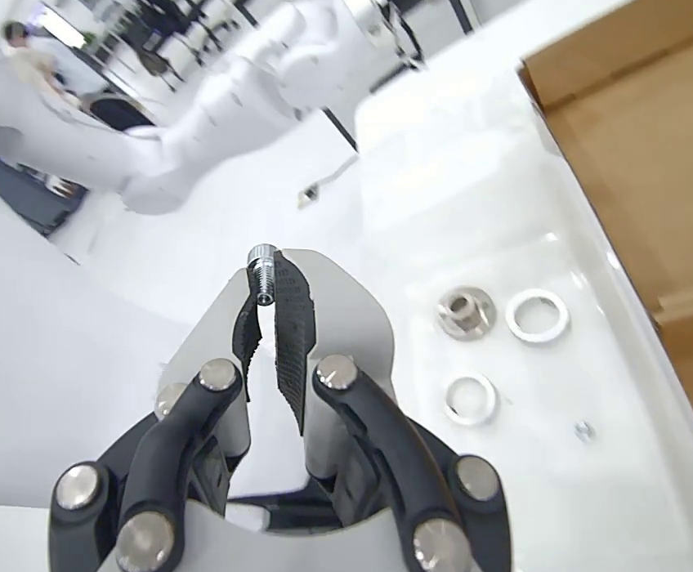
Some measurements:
camera-nearest of the small threaded bolt located at (263, 273) and the spot at (230, 193): the small threaded bolt located at (263, 273)
camera-nearest of the spot at (367, 524) and the spot at (207, 168): the spot at (367, 524)
camera-nearest of the spot at (637, 239) and the spot at (426, 283): the spot at (637, 239)
camera-nearest of the spot at (507, 245) and the spot at (297, 188): the spot at (507, 245)
